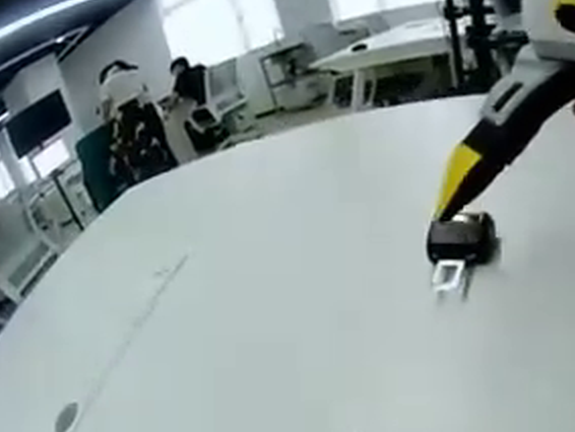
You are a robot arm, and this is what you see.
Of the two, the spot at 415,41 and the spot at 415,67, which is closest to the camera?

the spot at 415,41

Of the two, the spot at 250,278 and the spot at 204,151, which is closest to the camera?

the spot at 250,278

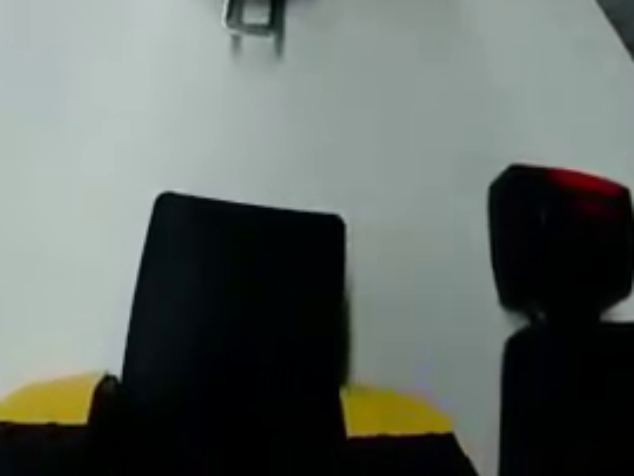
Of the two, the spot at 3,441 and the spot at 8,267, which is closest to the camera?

the spot at 3,441

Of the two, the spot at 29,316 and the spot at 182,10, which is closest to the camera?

the spot at 29,316

